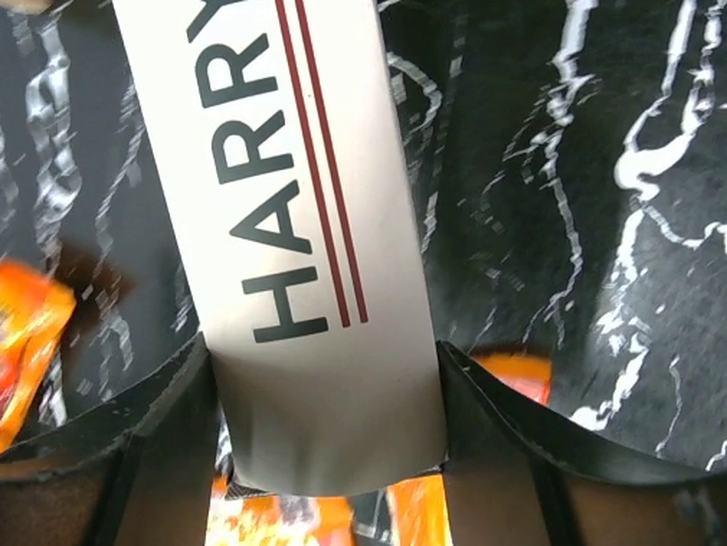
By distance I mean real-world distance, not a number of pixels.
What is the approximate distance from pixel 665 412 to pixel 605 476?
17.9 centimetres

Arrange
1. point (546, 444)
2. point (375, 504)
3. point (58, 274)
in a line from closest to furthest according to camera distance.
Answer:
point (546, 444) < point (375, 504) < point (58, 274)

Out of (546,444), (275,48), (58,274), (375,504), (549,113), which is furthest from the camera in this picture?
(58,274)

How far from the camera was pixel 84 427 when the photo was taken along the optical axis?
86 millimetres

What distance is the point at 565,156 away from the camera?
219 mm

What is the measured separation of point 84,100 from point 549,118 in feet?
0.757

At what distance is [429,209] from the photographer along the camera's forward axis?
23.8 cm

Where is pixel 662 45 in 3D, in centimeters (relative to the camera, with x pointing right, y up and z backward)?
(10.7, 8.1, -20.6)

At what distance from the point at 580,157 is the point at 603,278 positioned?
0.047m

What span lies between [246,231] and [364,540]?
7.88 inches

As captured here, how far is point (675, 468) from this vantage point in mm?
70

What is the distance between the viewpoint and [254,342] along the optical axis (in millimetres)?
120

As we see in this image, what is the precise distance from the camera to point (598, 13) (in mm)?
211

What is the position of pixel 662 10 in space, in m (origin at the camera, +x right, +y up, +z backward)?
(0.106, 0.093, -0.205)

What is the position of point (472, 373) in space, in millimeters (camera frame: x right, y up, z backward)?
(22, -21, -117)

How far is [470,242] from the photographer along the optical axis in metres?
0.234

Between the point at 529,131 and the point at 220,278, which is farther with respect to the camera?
the point at 529,131

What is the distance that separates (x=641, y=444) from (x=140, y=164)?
25.9cm

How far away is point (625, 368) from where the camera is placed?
0.220 meters

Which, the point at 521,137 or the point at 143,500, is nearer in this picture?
the point at 143,500

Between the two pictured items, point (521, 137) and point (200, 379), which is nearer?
point (200, 379)

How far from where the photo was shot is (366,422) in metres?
0.123

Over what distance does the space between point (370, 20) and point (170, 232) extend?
0.635 ft
